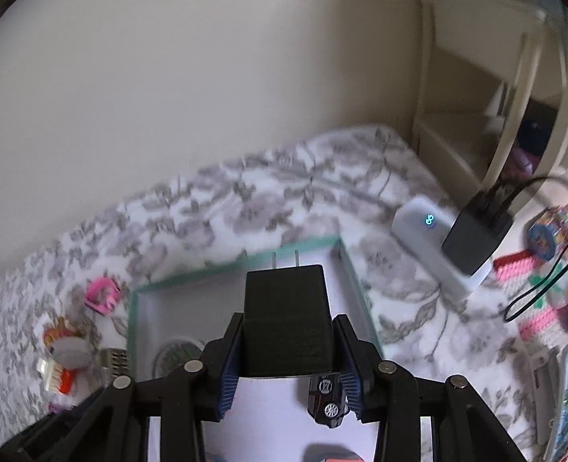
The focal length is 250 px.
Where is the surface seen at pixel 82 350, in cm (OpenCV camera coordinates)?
(-27.5, 15.2, 22.4)

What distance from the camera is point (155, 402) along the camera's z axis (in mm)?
57

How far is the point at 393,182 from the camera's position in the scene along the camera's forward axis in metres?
0.30

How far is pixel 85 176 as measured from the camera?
0.34 metres

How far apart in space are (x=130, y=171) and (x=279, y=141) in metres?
0.27

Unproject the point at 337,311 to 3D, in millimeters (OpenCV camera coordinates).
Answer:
(48, 72, 214)

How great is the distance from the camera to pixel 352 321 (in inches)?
8.05

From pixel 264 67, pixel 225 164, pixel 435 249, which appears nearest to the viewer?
pixel 435 249

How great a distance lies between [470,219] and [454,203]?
14.8 centimetres

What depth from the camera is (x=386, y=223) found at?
0.867 ft

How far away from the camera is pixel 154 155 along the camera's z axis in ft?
1.19

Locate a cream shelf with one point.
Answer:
[485,91]

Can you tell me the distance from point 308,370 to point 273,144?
14.82 inches

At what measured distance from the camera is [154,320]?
0.23 metres

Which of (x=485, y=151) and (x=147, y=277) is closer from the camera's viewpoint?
(x=147, y=277)

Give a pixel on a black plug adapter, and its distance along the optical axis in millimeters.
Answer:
[287,309], 102 millimeters

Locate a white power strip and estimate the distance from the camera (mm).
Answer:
[424, 232], 218 mm

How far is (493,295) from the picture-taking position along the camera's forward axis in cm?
18.8

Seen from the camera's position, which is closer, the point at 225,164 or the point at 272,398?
the point at 272,398

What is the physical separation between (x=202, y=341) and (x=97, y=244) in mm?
276
